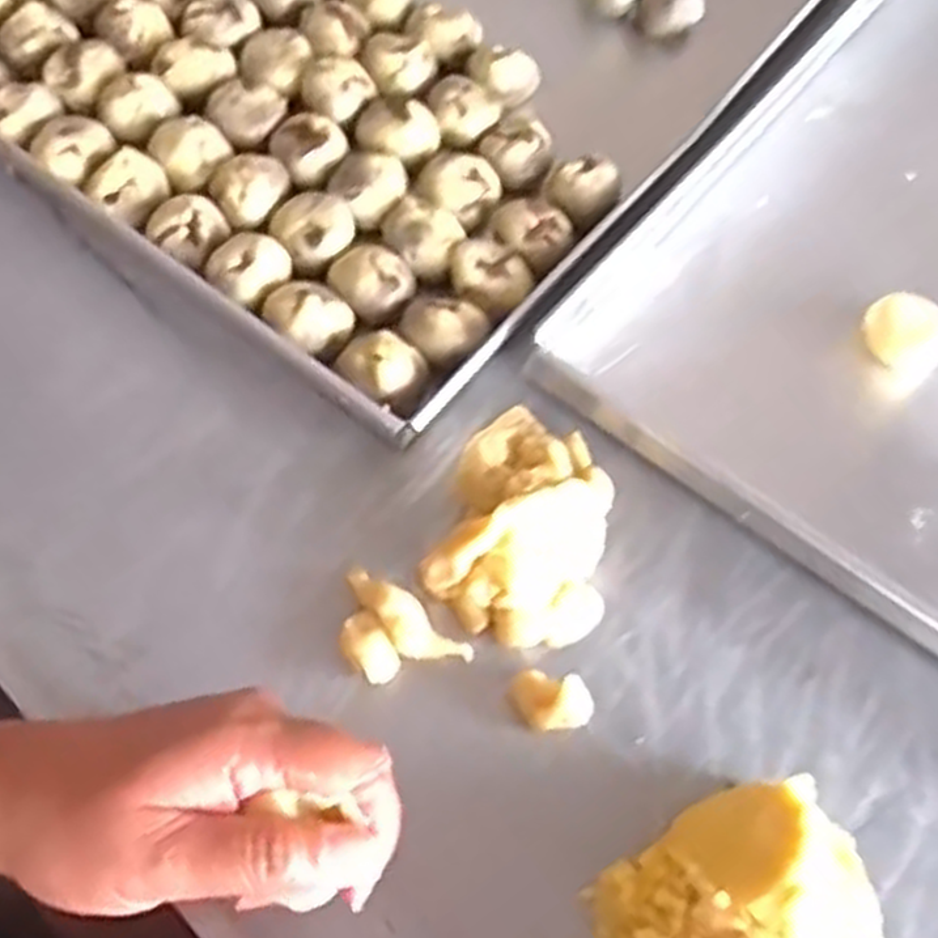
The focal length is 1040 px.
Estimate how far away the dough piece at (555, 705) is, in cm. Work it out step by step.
Edge pixels: (509, 701), (593, 701)
Actual size ~ 3.4 cm
Size in pixels = 593 - 509 = 84 px
Depth = focal length * actual size / size in pixels = 1040 * 3.4 / 84 = 42.1 cm
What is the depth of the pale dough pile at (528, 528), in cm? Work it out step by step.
Edge pixels: (519, 406), (519, 652)
Actual size ~ 10.6 cm
Size in pixels = 652 - 406 = 246 px
Depth = focal length * actual size / size in pixels = 1040 * 10.6 / 246 = 44.8 cm
